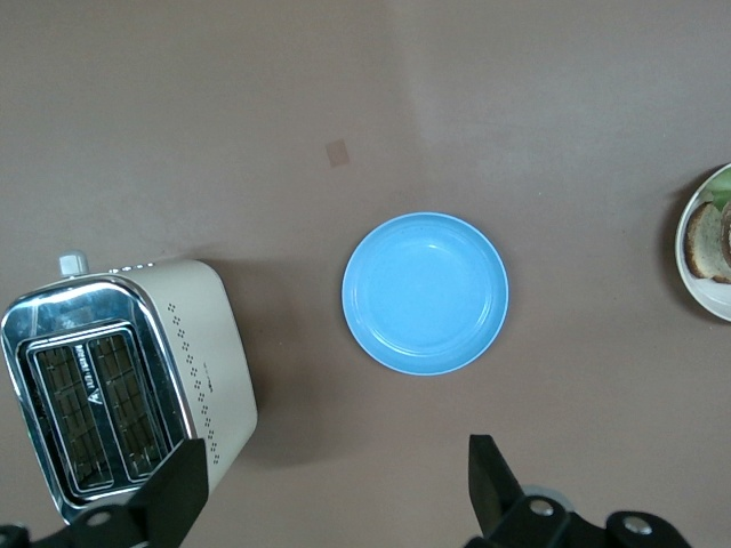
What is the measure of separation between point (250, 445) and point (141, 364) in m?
0.253

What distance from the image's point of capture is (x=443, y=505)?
591mm

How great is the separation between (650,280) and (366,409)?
1.277ft

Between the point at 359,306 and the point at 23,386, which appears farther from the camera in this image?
the point at 359,306

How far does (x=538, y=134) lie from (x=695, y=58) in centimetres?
19.0

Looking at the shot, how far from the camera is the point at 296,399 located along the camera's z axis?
0.582 metres

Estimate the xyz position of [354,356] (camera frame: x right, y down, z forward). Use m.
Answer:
(-0.019, 0.100, 0.570)

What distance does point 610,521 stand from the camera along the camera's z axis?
9.9cm

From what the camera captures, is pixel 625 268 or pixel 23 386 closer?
pixel 23 386

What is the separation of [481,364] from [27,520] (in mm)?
673

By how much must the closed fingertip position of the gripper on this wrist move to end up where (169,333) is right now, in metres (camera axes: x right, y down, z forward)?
(-0.173, -0.011, 0.242)

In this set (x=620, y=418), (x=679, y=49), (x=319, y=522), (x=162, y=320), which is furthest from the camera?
(x=319, y=522)

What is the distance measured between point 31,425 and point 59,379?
0.172 ft

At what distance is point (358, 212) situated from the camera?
0.546m

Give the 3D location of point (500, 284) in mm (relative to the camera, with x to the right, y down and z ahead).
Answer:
(158, 7, 531)

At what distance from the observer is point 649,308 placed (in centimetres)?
54.2

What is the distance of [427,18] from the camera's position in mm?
512

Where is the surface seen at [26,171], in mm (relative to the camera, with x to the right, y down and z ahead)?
(-438, -137, 562)

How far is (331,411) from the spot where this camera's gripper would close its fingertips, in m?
0.434

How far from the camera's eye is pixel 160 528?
116 millimetres

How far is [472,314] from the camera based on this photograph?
544 mm

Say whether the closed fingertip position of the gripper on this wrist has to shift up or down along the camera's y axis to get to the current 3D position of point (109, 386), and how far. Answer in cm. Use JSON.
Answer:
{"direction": "down", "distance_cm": 3.7}

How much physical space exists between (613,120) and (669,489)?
1.557ft

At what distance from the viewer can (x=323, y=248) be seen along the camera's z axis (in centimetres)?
55.4

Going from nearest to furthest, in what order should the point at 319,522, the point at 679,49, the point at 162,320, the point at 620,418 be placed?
the point at 162,320 → the point at 679,49 → the point at 620,418 → the point at 319,522

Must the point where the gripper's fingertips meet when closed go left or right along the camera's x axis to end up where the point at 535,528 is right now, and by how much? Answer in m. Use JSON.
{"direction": "right", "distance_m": 0.047}

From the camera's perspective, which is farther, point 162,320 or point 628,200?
point 628,200
